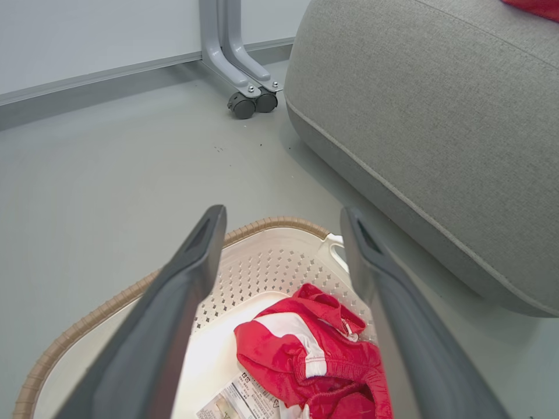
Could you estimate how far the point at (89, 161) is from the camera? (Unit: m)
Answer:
0.505 m
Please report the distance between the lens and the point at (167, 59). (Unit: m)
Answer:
0.628 m
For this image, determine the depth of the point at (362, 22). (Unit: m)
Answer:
0.362 m
